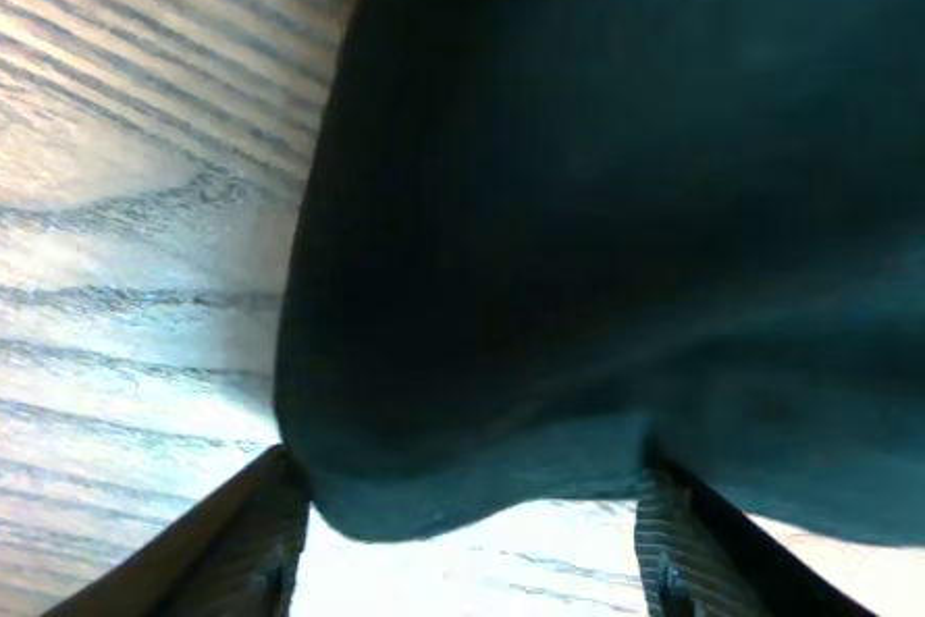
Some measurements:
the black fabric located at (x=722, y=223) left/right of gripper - Right
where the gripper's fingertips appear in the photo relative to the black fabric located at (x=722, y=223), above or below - Below
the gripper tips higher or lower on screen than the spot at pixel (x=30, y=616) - Higher
